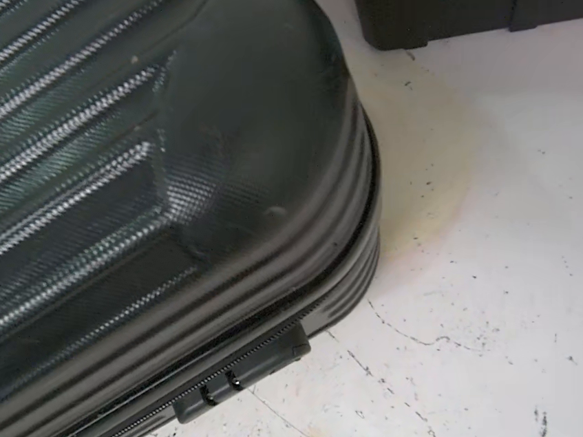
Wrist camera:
Can you tell how far the surface at (308,298) is from the camera? A rough figure will do.
188 millimeters

Given 88 millimeters, is the surface at (151,345) nearer the camera than that?
no

Straight-line distance, the surface at (554,175) to the surface at (418,150)? A rough figure will do.
84 millimeters

What depth does the camera see the surface at (456,67) at? A rough figure will do.
348 millimeters

Tell me the distance from the viewpoint to the surface at (109,369). A rough figure will do.
152 millimeters

